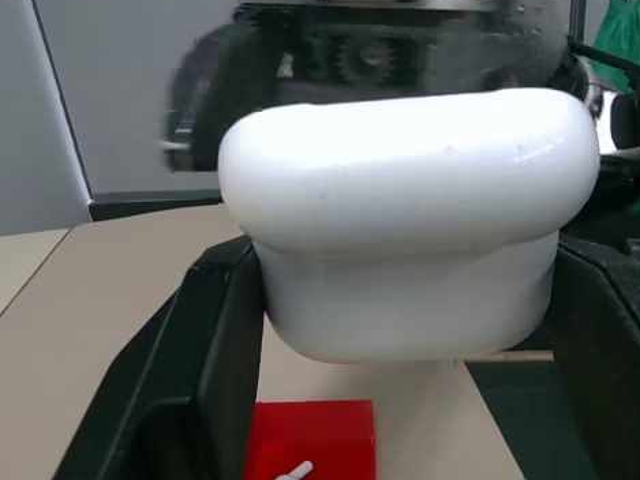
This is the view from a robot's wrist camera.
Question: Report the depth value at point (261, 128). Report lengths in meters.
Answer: 0.077 m

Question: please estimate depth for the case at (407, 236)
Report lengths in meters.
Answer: 0.075 m

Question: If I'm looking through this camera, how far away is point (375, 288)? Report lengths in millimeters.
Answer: 87 mm

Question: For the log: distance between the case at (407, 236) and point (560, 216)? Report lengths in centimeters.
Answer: 2.2 cm

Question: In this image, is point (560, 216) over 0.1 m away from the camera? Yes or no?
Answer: no

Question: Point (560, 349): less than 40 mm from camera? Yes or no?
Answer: no

